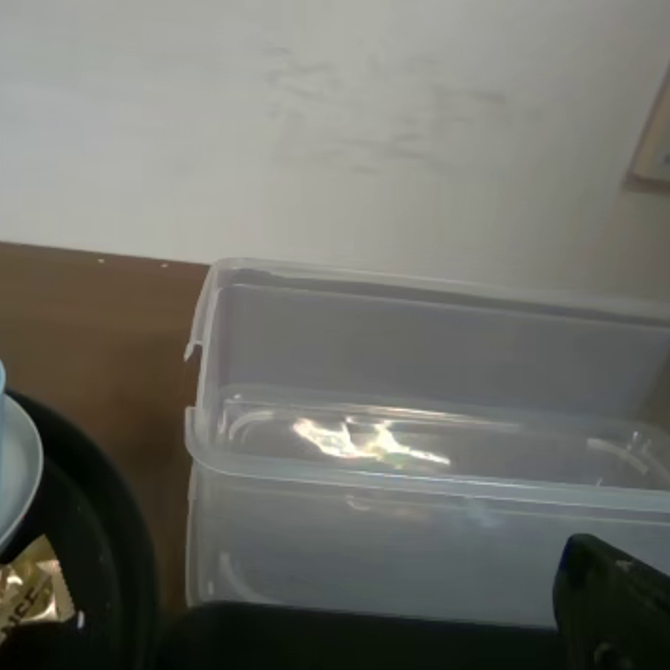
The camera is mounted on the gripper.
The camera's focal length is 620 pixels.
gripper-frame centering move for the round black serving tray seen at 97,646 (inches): left by 2.7, down by 6.0
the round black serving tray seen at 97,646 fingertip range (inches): 7.8
